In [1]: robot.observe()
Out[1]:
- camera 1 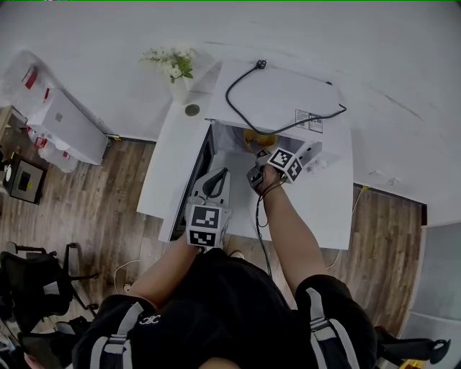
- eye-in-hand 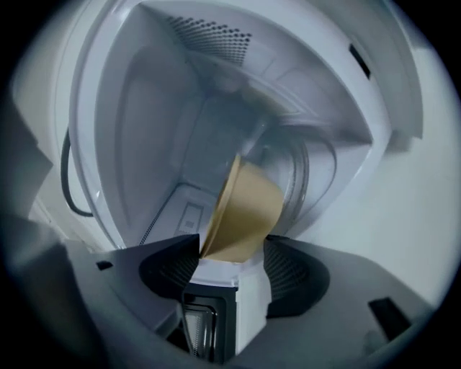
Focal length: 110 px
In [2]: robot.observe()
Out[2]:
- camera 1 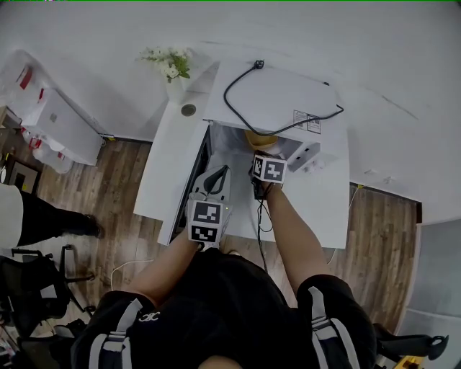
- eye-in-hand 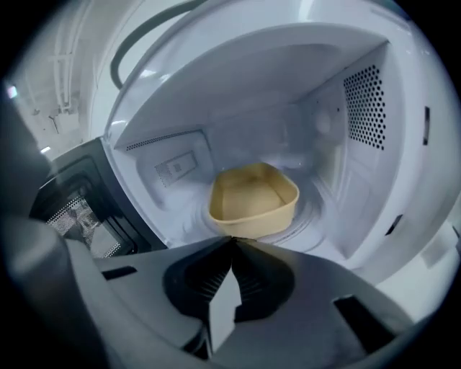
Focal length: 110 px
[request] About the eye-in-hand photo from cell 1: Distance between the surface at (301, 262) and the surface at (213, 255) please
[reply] About 80 mm apart.
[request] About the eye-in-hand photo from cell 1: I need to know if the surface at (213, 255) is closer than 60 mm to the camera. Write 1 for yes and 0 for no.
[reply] 0
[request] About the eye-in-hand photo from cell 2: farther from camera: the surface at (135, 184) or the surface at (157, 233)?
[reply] The surface at (157, 233) is further.
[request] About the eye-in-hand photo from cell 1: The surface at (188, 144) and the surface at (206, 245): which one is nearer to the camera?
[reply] The surface at (206, 245), it seems.
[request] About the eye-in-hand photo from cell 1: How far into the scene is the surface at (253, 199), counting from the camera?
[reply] Estimated at 83 mm.
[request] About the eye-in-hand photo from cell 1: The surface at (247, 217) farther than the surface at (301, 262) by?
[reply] Depth difference is 37 mm.
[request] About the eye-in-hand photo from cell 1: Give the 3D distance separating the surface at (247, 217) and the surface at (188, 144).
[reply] The distance is about 269 mm.
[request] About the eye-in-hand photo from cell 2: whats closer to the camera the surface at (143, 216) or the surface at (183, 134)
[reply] That would be the surface at (143, 216).
